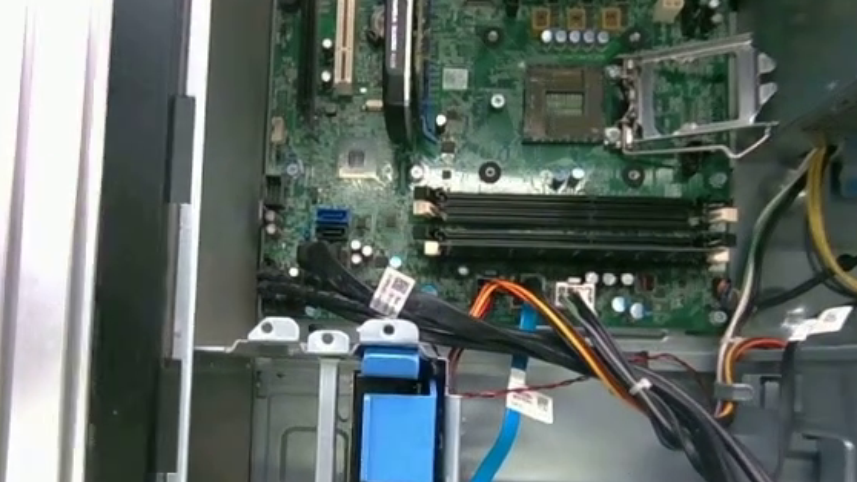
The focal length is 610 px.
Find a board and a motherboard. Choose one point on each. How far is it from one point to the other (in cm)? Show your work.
Board: at (332, 157), depth ≈ 32.7 cm
Motherboard: at (455, 140), depth ≈ 32.4 cm
Difference in the image plane ≈ 6.6 cm
Depth difference = 32.7 - 32.4 = 0.3 cm
Straight-line distance = √(difference in the image plane² + depth difference²) = √(6.6² + 0.3²) = 6.6 cm
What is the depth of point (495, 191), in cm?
32.1
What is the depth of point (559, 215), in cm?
30.9
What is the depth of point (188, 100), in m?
0.174
